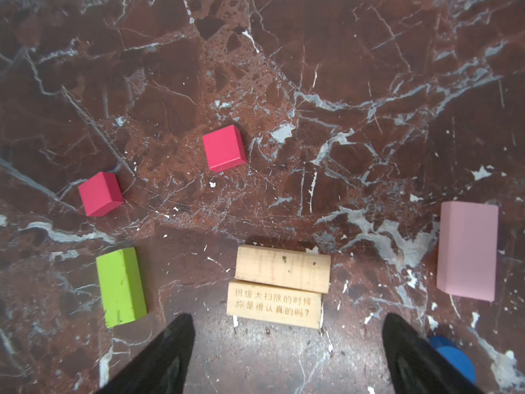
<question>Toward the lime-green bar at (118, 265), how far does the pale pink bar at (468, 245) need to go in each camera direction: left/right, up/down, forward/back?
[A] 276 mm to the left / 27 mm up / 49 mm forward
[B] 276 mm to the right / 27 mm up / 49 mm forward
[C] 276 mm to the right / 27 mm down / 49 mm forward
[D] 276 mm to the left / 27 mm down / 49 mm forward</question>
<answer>[D] 276 mm to the left / 27 mm down / 49 mm forward</answer>
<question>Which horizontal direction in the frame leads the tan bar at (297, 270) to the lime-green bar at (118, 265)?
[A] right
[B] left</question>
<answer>[B] left</answer>
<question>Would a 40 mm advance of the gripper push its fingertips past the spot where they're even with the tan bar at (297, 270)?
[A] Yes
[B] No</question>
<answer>[B] No</answer>
